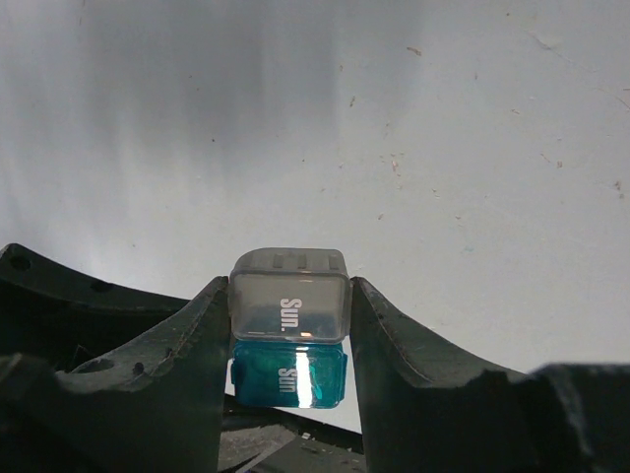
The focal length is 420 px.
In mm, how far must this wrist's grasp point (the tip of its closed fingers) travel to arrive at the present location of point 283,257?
11

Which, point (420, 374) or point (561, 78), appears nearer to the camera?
point (420, 374)

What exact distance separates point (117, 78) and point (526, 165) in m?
0.243

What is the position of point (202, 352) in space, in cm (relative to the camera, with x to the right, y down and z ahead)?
(-2.6, 2.6, 9.4)

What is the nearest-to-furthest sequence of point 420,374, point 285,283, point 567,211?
point 420,374
point 285,283
point 567,211

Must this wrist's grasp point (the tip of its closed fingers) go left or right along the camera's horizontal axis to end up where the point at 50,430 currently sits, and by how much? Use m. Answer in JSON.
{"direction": "left", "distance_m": 0.019}

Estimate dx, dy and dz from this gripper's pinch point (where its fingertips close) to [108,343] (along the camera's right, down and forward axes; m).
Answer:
(-0.082, 0.029, 0.030)

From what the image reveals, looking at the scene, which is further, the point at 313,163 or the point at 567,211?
the point at 313,163

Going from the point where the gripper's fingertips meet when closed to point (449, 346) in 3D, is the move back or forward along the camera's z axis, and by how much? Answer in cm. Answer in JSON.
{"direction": "back", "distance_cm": 6.0}

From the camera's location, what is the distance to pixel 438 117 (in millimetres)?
208

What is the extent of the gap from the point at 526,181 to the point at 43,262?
0.222 m

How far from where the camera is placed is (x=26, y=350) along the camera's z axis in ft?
0.542

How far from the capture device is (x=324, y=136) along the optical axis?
0.231 metres

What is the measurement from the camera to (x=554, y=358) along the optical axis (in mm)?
229

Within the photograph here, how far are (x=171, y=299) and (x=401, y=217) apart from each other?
12.6cm

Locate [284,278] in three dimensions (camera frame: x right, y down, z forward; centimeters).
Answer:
(-1.0, 1.4, 13.7)

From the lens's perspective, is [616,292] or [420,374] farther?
[616,292]

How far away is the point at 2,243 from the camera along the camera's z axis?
368 millimetres

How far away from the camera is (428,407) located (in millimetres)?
63

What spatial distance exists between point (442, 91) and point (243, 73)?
4.23 inches

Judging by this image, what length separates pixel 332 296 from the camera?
0.457 ft

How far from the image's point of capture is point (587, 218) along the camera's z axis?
0.201m

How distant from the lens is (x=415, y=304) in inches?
9.69

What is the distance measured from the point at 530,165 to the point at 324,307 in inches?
5.04

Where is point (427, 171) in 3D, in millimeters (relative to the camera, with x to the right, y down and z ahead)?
(57, -33, 219)

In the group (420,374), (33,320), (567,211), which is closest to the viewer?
(420,374)

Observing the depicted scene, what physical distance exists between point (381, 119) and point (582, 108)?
87 mm
